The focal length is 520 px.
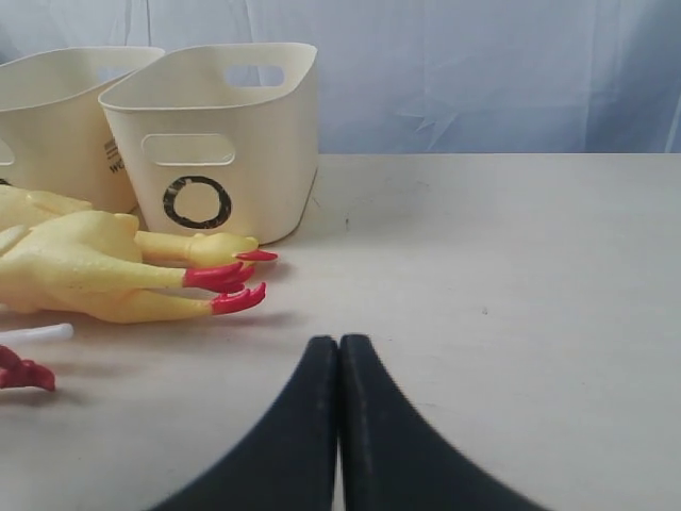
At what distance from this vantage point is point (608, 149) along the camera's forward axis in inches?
30.35

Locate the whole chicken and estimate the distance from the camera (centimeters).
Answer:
(86, 267), 37.7 centimeters

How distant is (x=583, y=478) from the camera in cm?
29.7

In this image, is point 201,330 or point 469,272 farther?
point 469,272

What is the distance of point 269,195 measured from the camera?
49.2cm

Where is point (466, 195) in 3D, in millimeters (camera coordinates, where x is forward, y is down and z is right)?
(590, -42, 144)

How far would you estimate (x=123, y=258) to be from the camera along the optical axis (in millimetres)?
407

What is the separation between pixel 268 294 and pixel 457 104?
0.466 metres

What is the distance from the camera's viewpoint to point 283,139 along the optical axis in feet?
1.553

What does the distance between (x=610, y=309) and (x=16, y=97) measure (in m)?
0.663

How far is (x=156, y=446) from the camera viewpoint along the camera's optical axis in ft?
1.093

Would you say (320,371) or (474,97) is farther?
(474,97)

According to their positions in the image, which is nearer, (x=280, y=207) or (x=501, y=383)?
(x=501, y=383)

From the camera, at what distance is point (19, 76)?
0.629m

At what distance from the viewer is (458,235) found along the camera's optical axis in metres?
0.518

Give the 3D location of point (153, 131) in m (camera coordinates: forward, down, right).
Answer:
(0.448, -0.086, -0.157)

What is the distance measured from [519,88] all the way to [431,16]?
0.161 m

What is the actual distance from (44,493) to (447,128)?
67.2 centimetres
